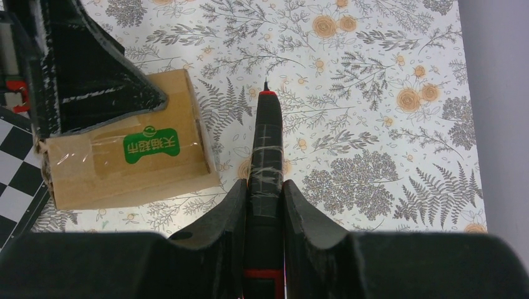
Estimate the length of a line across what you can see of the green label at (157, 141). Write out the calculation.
Physical span ≈ 4.1 cm
Opposite edges: (124, 147), (177, 138)
Span in pixels = √((177 - 124)² + (147 - 138)²) = 54 px
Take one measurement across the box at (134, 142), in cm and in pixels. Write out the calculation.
Physical span ≈ 11.8 cm
Opposite edges: (49, 165), (203, 125)
Span in pixels = √((203 - 49)² + (165 - 125)²) = 159 px
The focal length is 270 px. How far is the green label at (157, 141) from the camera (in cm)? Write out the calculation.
Distance = focal length · physical span / span in pixels = 270 · 4.1 / 54 = 20.5 cm
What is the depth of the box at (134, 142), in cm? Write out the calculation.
Distance = focal length · physical span / span in pixels = 270 · 11.8 / 159 = 20.0 cm
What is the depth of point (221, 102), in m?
0.408
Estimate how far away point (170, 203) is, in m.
0.384
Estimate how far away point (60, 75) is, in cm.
14.6
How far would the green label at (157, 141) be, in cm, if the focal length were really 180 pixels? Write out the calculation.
Distance = focal length · physical span / span in pixels = 180 · 4.1 / 54 = 13.7 cm
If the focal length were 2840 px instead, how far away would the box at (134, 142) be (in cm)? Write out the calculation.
Distance = focal length · physical span / span in pixels = 2840 · 11.8 / 159 = 210.8 cm
